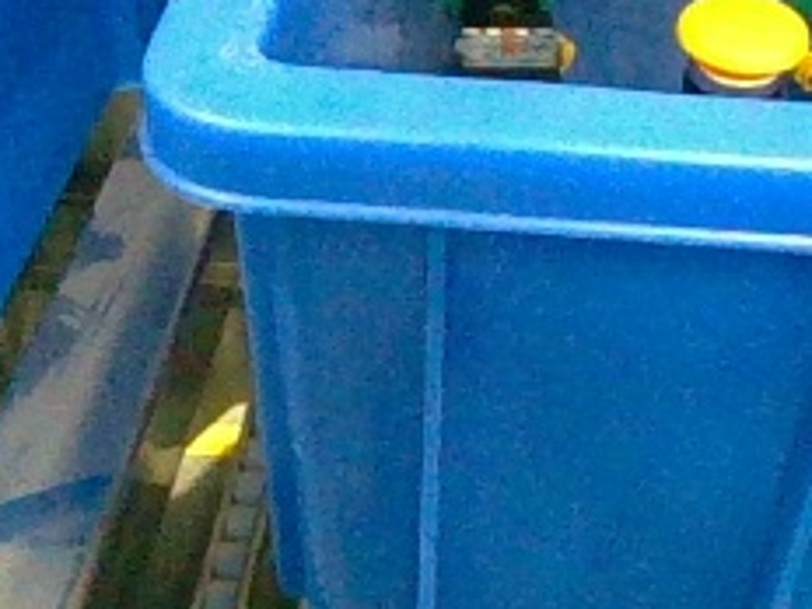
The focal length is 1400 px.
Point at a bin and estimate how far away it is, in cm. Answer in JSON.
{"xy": [796, 421], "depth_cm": 22.3}
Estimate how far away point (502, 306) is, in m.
0.212
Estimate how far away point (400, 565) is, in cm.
26.3
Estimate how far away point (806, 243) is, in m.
0.187
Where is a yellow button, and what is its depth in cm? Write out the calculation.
Pixel: (750, 36)
Edges: (677, 35), (806, 35)
Size in the image = 806 − 677 = 129 px
Real size ≈ 4.1 cm
Depth = focal length × real size / size in the image = 1400 × 4.1 / 129 = 44.5 cm
